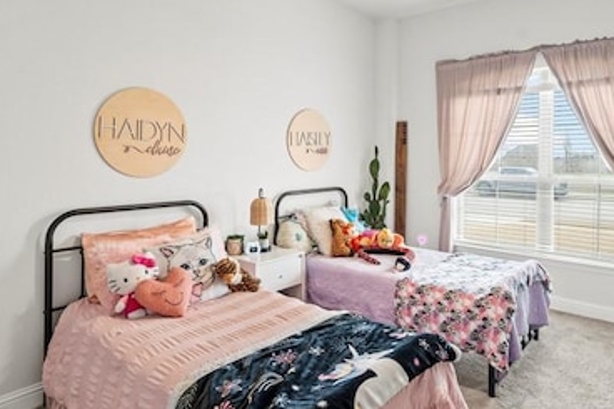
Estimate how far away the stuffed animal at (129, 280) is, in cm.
235.7
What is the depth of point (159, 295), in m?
2.322
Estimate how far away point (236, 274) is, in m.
2.727
